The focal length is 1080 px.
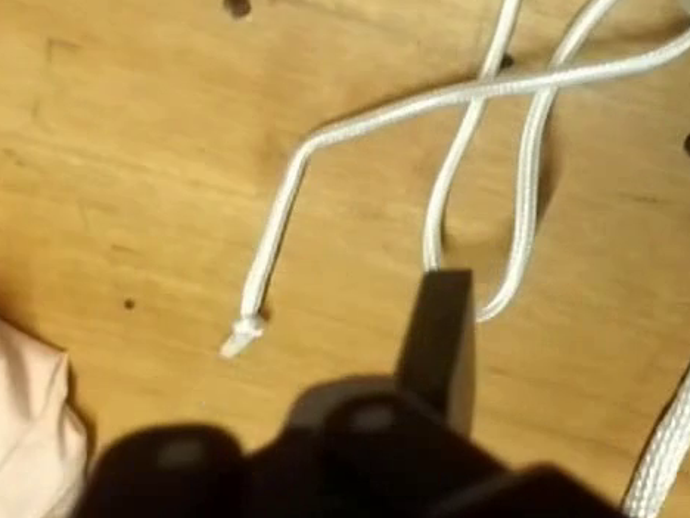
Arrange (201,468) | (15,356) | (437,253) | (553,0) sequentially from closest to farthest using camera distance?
(201,468) < (553,0) < (437,253) < (15,356)

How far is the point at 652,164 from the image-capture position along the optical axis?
0.35m

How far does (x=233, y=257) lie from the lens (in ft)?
1.37

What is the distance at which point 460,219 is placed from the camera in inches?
15.07

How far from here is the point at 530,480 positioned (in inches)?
3.83

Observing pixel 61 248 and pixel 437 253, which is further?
pixel 61 248

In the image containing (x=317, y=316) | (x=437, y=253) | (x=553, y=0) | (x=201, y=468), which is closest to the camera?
(x=201, y=468)

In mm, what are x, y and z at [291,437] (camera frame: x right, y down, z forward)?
(-5, 19, 124)

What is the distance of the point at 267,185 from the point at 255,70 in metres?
0.04

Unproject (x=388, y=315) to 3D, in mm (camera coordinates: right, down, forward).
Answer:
(17, 21, 412)

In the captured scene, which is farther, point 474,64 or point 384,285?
point 384,285

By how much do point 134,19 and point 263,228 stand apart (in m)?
0.09

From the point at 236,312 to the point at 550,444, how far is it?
131mm

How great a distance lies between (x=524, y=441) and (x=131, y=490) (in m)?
0.33

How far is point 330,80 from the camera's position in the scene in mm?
370

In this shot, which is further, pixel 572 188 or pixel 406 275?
pixel 406 275

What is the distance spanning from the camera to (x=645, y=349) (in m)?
0.39

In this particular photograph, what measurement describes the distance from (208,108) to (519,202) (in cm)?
11.3

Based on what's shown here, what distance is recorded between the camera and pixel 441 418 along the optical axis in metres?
0.12

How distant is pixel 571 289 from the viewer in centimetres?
38.5

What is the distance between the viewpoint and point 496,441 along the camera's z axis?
0.43 m

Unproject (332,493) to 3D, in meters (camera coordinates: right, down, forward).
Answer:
(-0.001, 0.024, 0.115)

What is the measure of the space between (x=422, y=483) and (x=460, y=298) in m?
0.04
